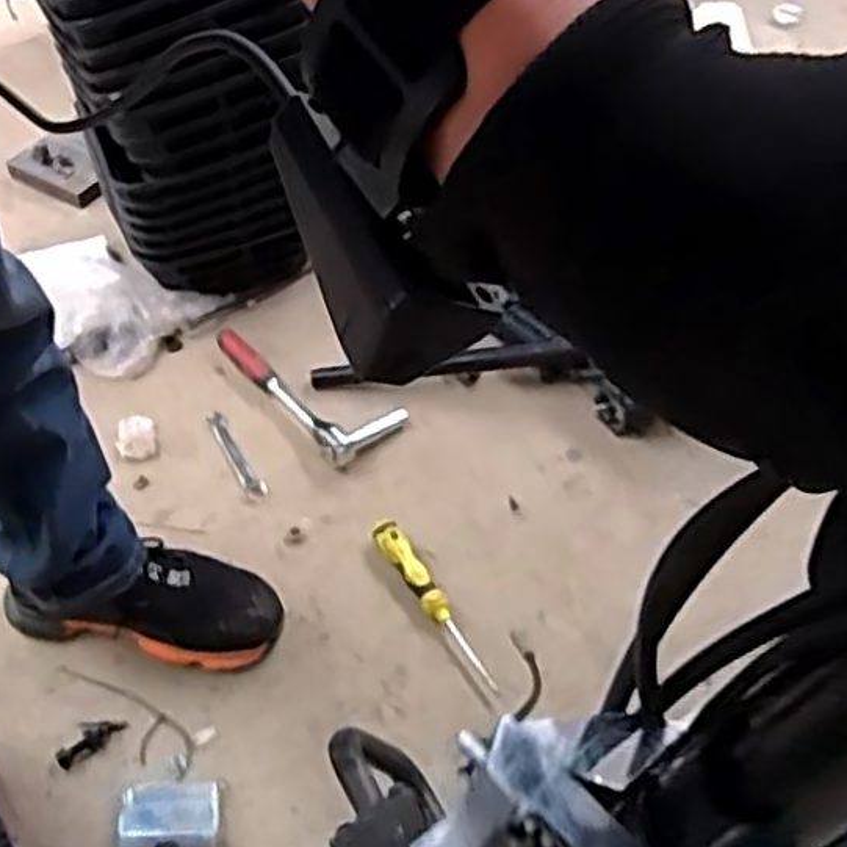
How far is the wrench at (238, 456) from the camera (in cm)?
110.5
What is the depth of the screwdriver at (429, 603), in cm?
94.2
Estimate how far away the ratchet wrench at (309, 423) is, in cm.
114.2
